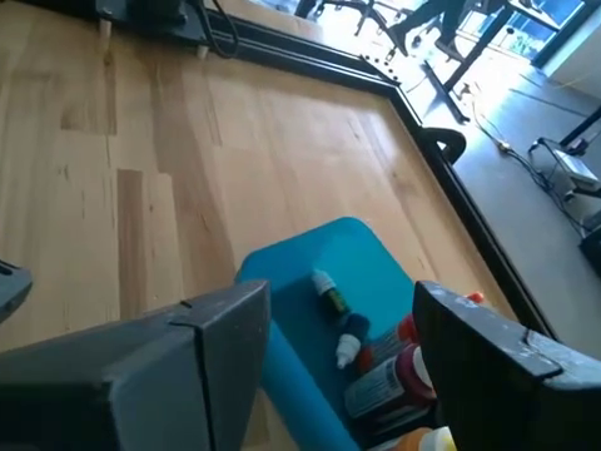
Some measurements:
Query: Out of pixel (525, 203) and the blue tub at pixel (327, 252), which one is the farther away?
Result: pixel (525, 203)
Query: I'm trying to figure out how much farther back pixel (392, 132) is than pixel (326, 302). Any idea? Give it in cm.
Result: 25.4
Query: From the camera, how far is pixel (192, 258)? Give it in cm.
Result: 32.0
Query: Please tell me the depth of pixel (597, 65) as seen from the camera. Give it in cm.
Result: 439.8
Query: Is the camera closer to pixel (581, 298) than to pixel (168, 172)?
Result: No
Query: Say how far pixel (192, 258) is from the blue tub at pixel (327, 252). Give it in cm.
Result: 11.0
